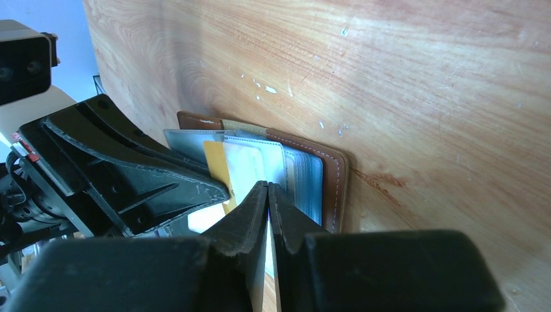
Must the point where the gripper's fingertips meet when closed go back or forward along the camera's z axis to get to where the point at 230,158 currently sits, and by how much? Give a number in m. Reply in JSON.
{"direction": "forward", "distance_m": 0.023}

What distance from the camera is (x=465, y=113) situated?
0.082 metres

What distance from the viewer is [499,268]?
0.087 m

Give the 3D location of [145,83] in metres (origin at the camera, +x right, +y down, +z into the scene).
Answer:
(-0.149, -0.084, 0.327)

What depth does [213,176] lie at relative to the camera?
193 millimetres

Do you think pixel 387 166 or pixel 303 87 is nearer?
pixel 387 166

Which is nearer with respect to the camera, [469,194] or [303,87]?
[469,194]

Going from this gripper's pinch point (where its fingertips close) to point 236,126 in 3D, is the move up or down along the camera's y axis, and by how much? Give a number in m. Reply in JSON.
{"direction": "up", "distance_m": 0.035}

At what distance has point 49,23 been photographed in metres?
0.507

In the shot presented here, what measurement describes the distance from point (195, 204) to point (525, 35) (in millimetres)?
186

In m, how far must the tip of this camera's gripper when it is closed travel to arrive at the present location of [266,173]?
0.010

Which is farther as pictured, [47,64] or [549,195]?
[47,64]

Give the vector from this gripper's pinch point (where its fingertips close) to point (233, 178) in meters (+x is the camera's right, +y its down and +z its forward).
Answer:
(-0.019, -0.003, 0.029)

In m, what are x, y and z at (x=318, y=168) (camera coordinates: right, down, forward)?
(0.021, 0.007, 0.129)

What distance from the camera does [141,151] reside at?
0.196 metres

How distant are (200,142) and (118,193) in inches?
2.82

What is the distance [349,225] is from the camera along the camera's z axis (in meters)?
0.133

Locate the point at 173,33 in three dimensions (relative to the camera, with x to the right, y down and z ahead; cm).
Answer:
(-8.1, -9.9, 22.6)

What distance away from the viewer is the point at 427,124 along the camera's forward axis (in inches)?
3.60

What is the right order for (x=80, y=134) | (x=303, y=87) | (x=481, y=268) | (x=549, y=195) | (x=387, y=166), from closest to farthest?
(x=481, y=268)
(x=549, y=195)
(x=387, y=166)
(x=303, y=87)
(x=80, y=134)

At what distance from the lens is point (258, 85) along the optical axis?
0.517 ft

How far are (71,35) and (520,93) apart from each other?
0.685m

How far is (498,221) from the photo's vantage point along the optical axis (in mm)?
83

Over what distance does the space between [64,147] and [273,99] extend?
0.453ft

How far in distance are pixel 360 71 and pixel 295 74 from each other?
1.41 inches

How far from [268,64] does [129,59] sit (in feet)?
0.924

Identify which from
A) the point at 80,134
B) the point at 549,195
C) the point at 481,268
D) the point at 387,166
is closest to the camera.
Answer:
the point at 481,268
